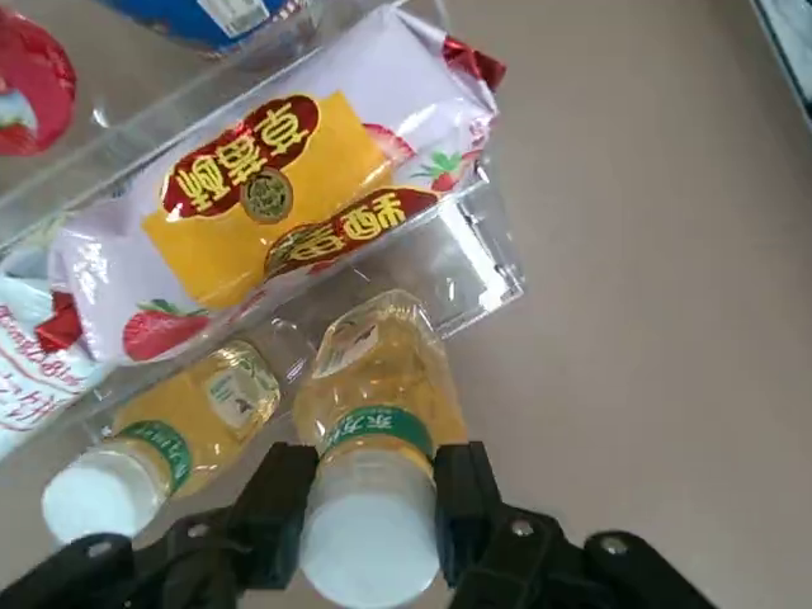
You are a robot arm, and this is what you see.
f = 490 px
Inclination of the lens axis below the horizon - 82 degrees
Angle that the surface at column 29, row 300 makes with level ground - 13 degrees
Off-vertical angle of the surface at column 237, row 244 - 83 degrees
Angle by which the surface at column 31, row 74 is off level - 80 degrees
